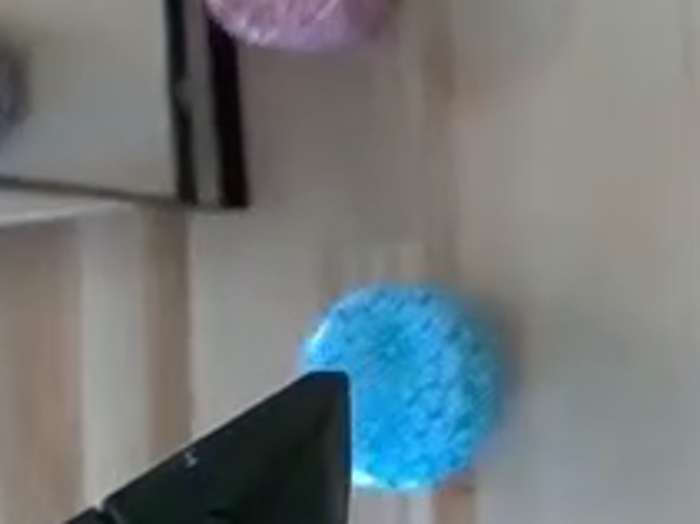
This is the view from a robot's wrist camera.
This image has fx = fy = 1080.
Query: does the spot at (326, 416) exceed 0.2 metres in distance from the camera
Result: No
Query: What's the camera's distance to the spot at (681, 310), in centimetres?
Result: About 32.4 centimetres
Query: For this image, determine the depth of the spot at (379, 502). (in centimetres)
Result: About 35.6 centimetres
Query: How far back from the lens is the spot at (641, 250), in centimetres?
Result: About 32.9 centimetres
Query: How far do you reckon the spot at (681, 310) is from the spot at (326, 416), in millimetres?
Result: About 250 millimetres
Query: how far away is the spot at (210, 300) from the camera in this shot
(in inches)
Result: About 15.0 inches
